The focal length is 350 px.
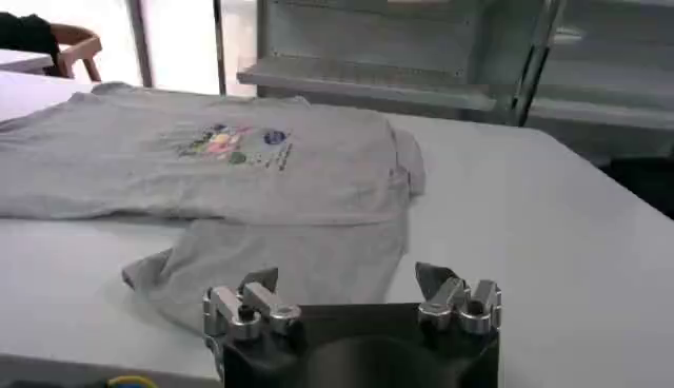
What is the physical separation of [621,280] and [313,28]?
1.455 metres

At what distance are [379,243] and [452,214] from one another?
108 millimetres

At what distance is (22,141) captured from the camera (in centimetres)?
44.1

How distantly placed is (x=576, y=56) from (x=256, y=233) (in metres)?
1.680

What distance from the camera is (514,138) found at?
25.21 inches

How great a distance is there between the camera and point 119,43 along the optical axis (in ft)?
5.977

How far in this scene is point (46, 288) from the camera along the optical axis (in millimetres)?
242

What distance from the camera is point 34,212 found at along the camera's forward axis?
31.3cm

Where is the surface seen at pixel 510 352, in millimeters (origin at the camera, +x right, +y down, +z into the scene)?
(112, 101, 230)

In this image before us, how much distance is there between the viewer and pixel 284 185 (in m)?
0.402

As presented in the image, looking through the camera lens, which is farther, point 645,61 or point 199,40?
point 199,40

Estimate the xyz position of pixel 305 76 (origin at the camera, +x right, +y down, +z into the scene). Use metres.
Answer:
(-0.126, -0.444, 1.248)

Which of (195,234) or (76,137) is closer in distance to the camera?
(195,234)

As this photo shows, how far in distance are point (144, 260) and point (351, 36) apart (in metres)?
1.440

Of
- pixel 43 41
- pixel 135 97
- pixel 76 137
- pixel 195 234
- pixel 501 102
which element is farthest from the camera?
pixel 43 41

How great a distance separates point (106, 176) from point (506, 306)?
41.6 cm

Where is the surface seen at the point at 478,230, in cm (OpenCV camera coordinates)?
(14.1, 3.0, 35.7)

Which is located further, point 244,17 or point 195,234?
point 244,17

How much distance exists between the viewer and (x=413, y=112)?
5.161ft

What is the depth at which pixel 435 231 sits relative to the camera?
35.0 cm

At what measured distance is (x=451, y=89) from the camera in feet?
4.162

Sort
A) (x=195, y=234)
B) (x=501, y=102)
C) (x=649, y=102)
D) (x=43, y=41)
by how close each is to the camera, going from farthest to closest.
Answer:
(x=43, y=41) > (x=649, y=102) > (x=501, y=102) > (x=195, y=234)

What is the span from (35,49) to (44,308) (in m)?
1.983
